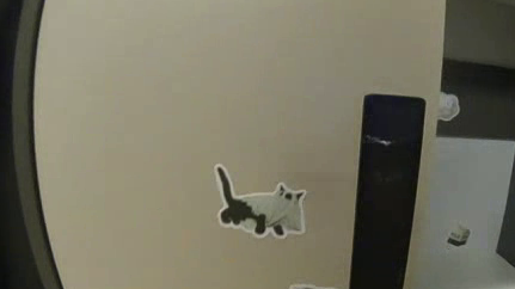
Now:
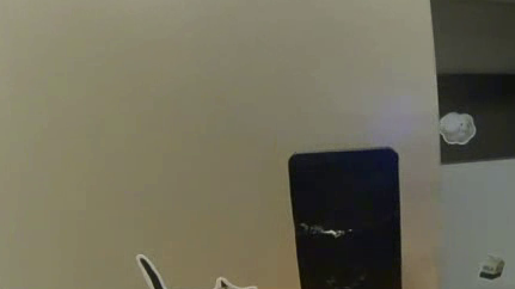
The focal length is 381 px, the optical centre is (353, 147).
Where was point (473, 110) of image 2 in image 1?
[459, 92]
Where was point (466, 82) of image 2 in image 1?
[458, 68]
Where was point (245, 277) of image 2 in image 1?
[294, 190]
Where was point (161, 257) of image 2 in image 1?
[230, 171]
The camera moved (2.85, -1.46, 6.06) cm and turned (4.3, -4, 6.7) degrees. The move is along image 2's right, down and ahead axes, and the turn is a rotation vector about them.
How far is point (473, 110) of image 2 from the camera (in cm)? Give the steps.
Same point in image 1: (459, 92)
Lens distortion: too large to triangulate
Depth by eye ≈ 43.6 cm
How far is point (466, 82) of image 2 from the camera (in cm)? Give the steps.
Same point in image 1: (458, 68)
Lens distortion: too large to triangulate
Depth by eye ≈ 43.1 cm
